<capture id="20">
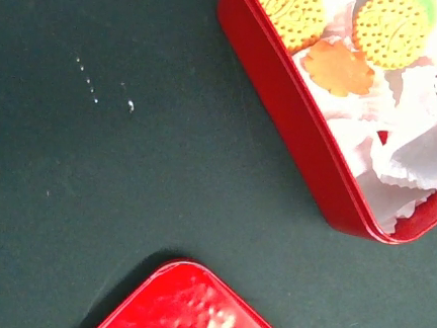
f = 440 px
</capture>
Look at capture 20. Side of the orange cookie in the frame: right.
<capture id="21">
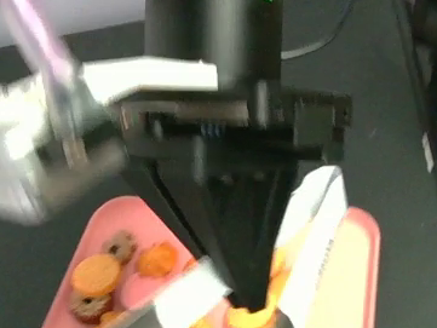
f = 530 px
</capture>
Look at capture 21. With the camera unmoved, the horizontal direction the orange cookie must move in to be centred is right.
